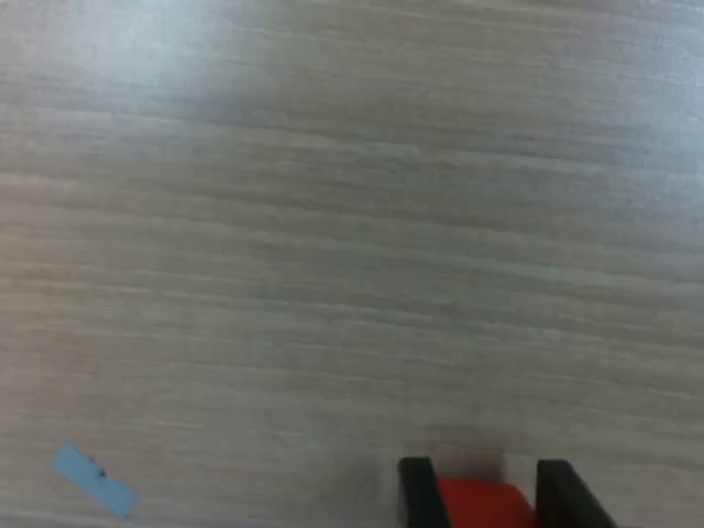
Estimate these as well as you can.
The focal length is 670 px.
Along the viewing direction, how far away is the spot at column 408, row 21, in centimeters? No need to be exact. 16 cm
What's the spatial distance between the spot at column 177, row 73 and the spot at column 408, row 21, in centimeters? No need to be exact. 6 cm
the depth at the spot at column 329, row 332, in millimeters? 171 mm
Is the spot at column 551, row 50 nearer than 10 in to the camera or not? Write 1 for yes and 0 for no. 1
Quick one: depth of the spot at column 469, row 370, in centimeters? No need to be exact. 17 cm
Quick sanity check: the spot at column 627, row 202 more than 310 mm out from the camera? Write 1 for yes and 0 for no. 0
